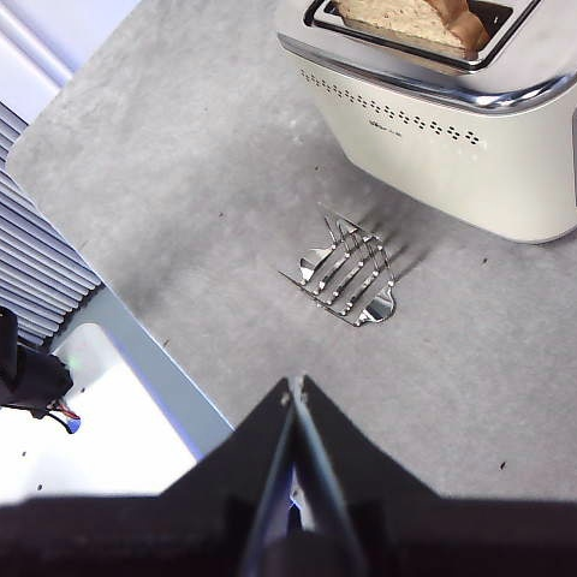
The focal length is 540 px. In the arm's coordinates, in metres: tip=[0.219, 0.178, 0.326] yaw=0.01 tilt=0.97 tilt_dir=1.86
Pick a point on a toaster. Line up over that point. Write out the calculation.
Toaster: pixel (511, 135)
Where the gripper would land: (466, 552)
Offset right in the picture ≈ 0.076 m
Offset up in the picture ≈ 0.202 m
Picture right, in the arm's axes = (cos(yaw), sin(yaw)) = (cos(0.01), sin(0.01)) = (1.000, 0.010)
Picture up, in the arm's axes = (-sin(yaw), cos(yaw)) = (-0.010, 1.000)
Move = offset right × picture right + offset up × picture up = 0.076 × (1.000, 0.010) + 0.202 × (-0.010, 1.000) = (0.074, 0.203) m
Goal = tip + move = (0.219, 0.178) + (0.074, 0.203) = (0.293, 0.381) m
Length of the move = √(0.074² + 0.203²) = 0.216 m
Already lined up (within 0.02 m)? 0.216 ≥ 0.02, so no
